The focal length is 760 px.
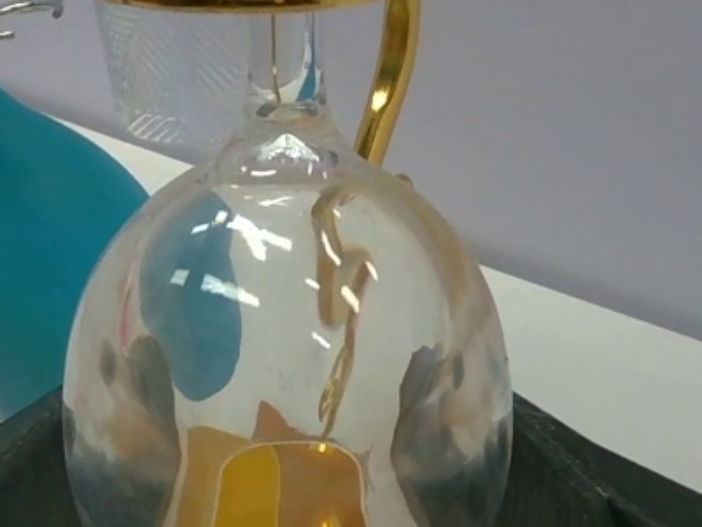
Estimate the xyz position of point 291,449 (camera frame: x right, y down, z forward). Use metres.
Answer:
(-0.007, 0.022, 0.088)

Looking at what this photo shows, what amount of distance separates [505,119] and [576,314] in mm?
152

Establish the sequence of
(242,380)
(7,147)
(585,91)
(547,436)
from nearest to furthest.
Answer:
1. (242,380)
2. (547,436)
3. (7,147)
4. (585,91)

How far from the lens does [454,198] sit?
2.001ft

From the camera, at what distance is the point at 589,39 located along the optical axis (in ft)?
1.615

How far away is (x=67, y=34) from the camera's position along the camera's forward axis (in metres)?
0.726

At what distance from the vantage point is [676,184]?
51.5 cm

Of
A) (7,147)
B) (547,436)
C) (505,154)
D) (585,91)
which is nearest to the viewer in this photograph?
(547,436)

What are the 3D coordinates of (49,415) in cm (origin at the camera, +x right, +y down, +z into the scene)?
(-4.8, 2.4, 11.8)

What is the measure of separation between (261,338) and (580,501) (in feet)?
0.141

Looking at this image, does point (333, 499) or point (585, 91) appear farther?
point (585, 91)

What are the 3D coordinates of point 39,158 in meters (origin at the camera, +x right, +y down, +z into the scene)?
(-0.087, -0.029, 0.209)

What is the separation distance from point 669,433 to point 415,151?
0.895 ft

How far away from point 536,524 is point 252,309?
5.3 cm

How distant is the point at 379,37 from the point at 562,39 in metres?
0.134

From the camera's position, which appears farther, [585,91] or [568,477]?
[585,91]

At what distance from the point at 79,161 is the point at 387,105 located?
9.0cm

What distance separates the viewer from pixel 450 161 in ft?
1.942

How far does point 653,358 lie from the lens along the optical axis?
0.536 m

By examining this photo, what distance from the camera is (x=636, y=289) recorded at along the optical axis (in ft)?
1.875

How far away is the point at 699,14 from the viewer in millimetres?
453

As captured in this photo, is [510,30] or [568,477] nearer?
[568,477]

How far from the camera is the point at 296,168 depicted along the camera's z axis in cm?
9.3
